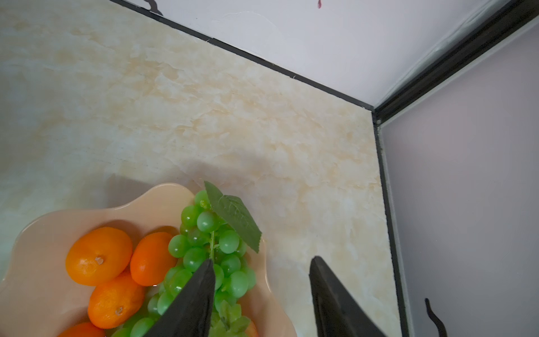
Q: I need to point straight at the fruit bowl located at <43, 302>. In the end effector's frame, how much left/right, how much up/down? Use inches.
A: 7.3 inches left and 3.2 inches down.
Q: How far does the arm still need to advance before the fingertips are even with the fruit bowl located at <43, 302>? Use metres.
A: Around 0.029 metres.
